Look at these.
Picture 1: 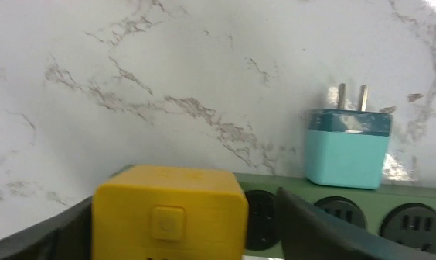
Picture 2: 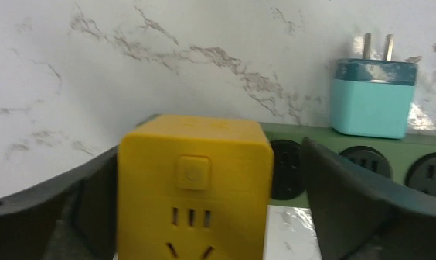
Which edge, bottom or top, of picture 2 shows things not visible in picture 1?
bottom
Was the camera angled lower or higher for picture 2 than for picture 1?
lower
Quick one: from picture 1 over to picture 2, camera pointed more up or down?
down
